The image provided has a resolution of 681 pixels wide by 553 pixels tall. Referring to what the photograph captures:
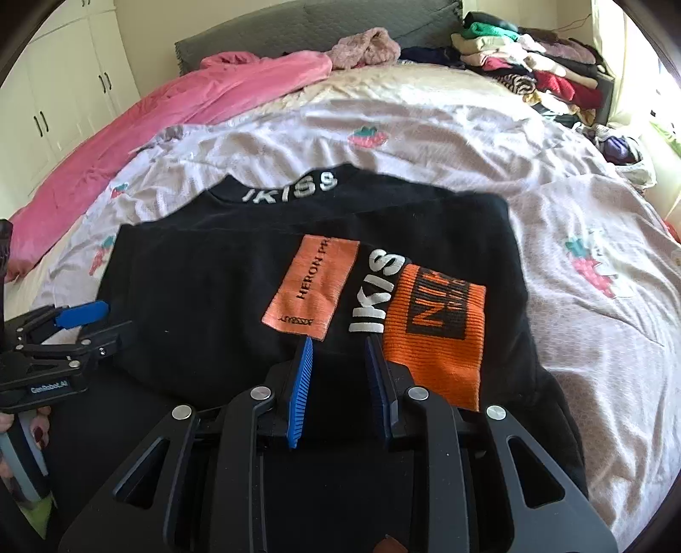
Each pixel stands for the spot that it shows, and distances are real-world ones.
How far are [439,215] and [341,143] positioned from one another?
0.19 m

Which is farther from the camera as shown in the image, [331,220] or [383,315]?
[331,220]

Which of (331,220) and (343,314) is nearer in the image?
(343,314)

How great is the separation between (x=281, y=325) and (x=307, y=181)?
0.483ft

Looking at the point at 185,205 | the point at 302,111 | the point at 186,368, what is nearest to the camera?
the point at 186,368

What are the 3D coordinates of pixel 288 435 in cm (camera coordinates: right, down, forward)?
(-1.4, 4.4, 6.3)

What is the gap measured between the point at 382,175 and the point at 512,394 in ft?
0.68

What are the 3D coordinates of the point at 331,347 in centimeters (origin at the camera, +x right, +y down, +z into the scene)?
(-0.4, 3.4, 12.9)

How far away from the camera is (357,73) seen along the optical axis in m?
0.90

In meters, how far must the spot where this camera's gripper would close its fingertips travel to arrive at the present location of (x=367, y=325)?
0.02

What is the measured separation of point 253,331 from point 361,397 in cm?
6.8

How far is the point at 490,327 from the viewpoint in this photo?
12.6 cm

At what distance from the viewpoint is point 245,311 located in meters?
0.15

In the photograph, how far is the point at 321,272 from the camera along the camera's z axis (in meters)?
0.16

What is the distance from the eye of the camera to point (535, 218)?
0.19 m

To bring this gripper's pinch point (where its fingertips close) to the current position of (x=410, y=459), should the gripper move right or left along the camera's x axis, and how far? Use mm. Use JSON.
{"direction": "right", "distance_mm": 32}

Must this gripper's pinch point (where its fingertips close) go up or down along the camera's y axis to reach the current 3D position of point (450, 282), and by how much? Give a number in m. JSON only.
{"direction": "up", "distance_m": 0.035}

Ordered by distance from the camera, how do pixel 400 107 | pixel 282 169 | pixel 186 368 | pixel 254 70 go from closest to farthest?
pixel 186 368 < pixel 282 169 < pixel 400 107 < pixel 254 70

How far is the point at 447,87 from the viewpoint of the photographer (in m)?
0.63

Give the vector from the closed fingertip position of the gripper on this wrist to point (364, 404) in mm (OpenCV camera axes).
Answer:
(11, 23, -15)

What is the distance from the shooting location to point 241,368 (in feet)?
0.41

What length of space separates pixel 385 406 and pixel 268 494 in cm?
8.1

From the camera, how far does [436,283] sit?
0.14 meters

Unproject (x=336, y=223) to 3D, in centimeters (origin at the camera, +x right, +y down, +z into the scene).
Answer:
(-0.1, -4.2, 19.6)

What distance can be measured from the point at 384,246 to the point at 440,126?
22.5 cm

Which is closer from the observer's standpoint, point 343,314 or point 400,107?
point 343,314

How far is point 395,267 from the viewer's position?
0.15m
